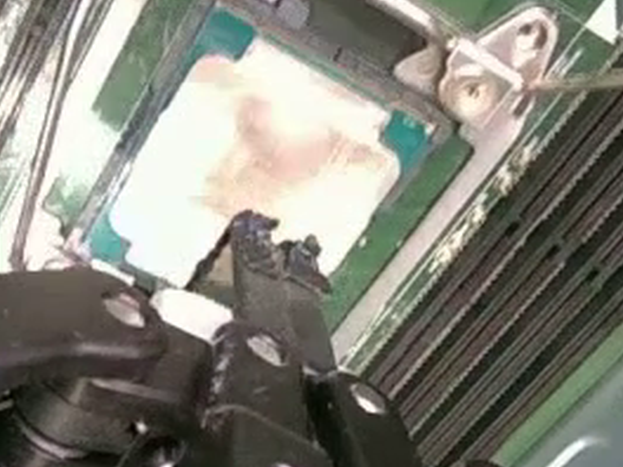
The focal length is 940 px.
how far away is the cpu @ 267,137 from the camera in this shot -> 168 mm
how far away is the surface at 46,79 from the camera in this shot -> 166 mm
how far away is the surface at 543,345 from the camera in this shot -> 203 mm
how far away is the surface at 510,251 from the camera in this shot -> 188 mm
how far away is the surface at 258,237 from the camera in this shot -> 163 mm
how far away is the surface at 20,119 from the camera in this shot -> 169 mm
